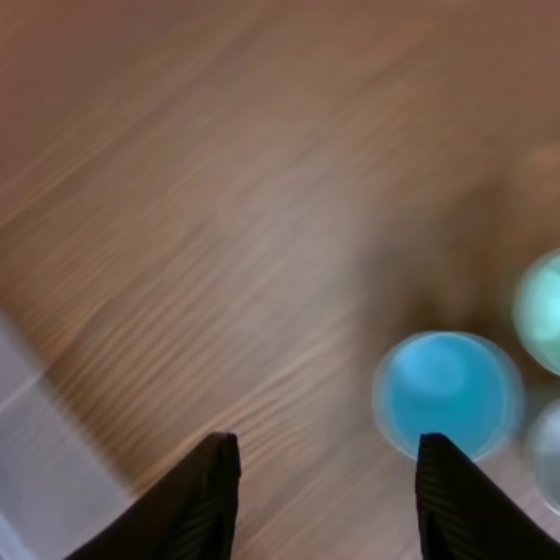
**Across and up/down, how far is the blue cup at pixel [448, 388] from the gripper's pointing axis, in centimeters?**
right by 7.6 centimetres / down by 11.1 centimetres

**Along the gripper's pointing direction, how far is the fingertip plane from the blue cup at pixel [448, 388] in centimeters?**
17.2 centimetres

